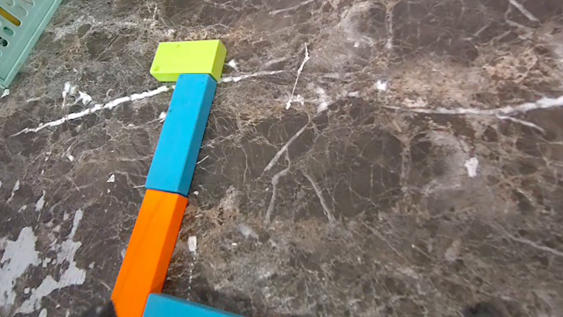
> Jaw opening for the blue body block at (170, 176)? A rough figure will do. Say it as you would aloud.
three centimetres
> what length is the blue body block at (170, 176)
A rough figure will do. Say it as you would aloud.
nine centimetres
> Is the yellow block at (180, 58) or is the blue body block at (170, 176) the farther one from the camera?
the yellow block
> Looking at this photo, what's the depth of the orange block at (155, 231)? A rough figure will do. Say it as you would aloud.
twenty-five centimetres
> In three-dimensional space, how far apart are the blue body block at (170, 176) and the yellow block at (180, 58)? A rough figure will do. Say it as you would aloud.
ten centimetres
